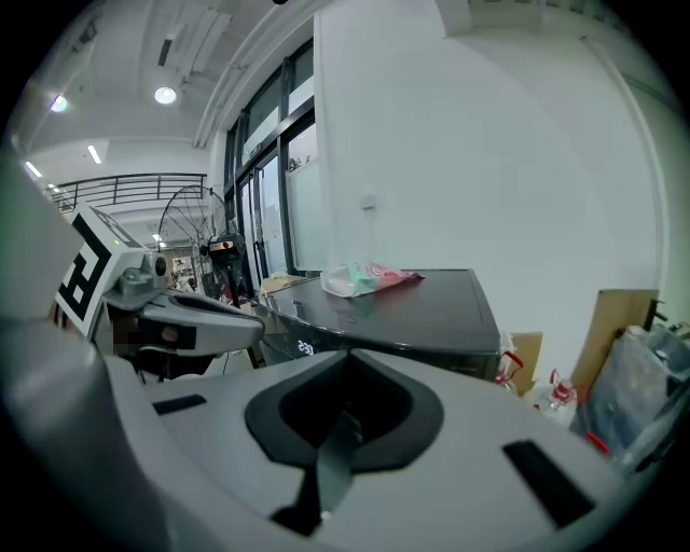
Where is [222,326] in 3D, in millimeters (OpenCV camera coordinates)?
(-99, 42, 105)

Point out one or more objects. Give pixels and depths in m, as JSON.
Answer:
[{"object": "lit display", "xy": [308, 347], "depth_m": 0.269}]

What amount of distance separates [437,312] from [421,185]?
0.79m

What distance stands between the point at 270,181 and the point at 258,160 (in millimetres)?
596

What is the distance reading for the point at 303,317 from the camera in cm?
28.7

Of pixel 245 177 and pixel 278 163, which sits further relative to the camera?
pixel 245 177

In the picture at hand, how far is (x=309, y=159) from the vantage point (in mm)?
1639

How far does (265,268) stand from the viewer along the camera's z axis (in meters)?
2.52

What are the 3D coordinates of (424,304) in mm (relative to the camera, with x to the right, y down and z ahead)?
(139, 59, 282)

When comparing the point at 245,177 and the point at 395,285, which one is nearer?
the point at 395,285

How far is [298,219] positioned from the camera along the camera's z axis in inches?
75.23

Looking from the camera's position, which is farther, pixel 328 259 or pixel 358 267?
pixel 328 259

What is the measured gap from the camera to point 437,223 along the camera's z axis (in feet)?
2.52

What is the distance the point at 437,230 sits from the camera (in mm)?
774

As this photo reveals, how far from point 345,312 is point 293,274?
194.6 cm

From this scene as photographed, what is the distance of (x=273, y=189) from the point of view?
2082 mm

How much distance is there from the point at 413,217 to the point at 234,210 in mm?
3740

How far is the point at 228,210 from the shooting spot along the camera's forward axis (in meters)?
3.23
